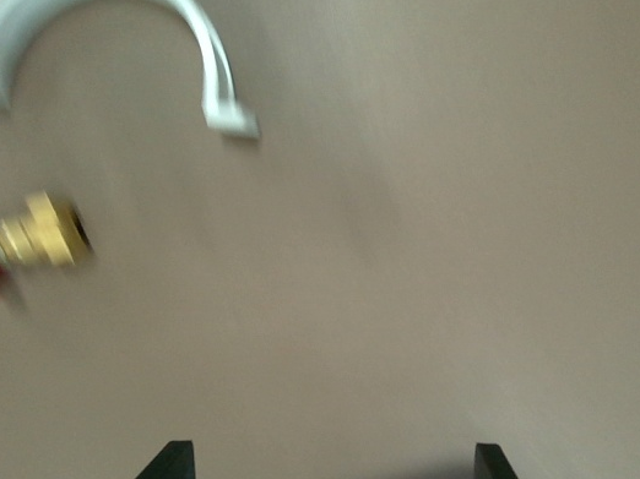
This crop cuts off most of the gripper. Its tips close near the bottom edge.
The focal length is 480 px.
I need to know whether the white curved plastic bracket is less than 700 millimetres from the hand's fingertips.
Yes
